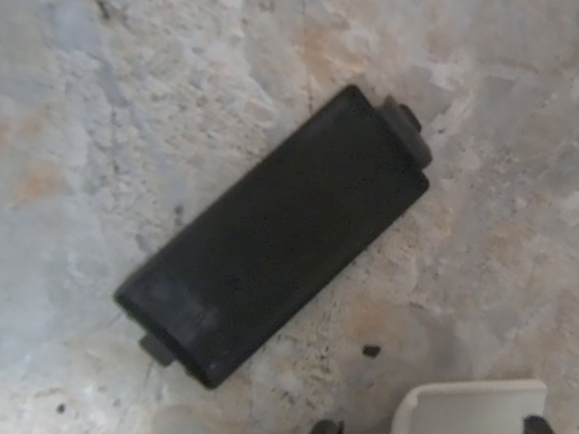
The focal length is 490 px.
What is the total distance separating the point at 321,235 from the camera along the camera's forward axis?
0.092 m

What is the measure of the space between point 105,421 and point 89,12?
6.6 cm

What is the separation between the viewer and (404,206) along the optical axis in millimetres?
91

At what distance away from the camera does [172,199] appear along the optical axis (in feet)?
0.309

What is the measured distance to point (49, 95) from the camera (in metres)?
0.091

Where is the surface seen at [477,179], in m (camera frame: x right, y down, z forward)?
(0.038, -0.007, 0.093)

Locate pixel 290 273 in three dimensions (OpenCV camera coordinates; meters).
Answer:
(0.002, 0.010, 0.094)

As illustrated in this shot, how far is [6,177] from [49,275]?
0.016 metres

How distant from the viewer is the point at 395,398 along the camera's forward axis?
0.101 m

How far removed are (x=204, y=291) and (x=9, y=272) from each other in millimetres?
30

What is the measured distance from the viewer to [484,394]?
0.100m

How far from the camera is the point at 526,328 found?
0.325ft

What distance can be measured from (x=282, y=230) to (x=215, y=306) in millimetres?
17

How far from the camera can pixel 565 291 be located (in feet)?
0.319

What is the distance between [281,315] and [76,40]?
55 mm

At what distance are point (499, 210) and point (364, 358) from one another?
39mm

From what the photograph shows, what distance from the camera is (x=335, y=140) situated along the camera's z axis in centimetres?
8.9

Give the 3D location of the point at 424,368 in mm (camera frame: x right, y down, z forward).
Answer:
(29, 29, 100)
